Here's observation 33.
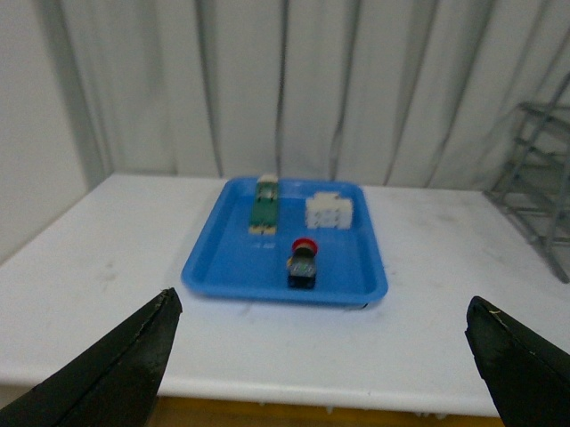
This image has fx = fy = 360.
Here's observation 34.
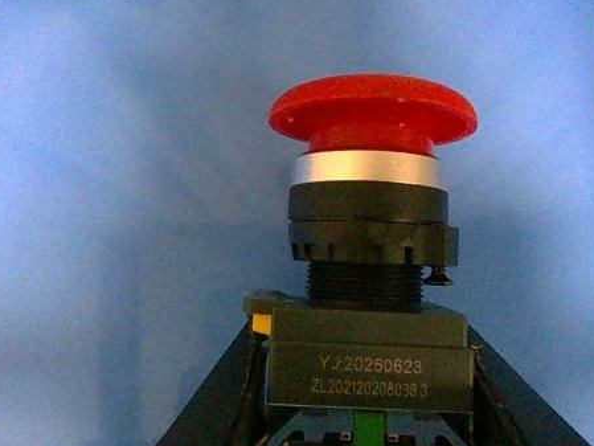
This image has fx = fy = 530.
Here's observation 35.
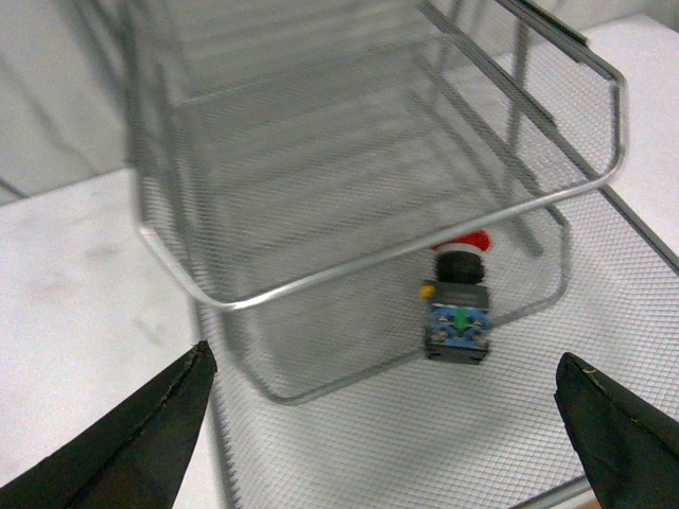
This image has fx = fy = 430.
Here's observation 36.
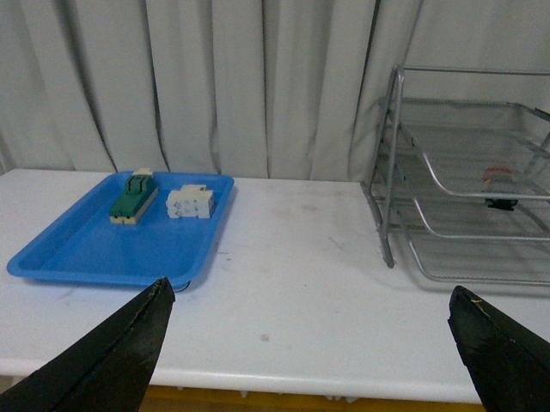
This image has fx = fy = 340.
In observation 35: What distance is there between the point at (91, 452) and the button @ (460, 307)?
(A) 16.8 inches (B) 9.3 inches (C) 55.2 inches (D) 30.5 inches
(B)
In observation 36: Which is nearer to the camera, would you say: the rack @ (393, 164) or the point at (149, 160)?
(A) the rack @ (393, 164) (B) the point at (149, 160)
(A)
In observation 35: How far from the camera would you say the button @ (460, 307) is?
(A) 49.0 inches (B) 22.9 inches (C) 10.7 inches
(C)
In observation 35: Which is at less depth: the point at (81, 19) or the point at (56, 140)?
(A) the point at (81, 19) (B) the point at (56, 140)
(A)
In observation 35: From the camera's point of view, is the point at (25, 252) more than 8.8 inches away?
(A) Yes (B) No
(A)
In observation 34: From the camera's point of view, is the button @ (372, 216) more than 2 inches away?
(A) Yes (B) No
(A)
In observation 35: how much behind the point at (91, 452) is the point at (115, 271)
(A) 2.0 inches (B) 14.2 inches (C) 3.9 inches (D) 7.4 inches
(B)
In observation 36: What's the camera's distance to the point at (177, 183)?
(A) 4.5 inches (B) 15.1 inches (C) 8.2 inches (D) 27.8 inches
(D)
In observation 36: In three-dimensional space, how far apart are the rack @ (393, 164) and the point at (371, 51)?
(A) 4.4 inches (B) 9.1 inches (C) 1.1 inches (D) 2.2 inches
(B)
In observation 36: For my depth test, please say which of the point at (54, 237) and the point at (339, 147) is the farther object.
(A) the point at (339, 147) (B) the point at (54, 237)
(A)
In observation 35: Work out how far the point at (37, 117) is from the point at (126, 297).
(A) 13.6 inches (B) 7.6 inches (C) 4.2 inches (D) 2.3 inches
(B)
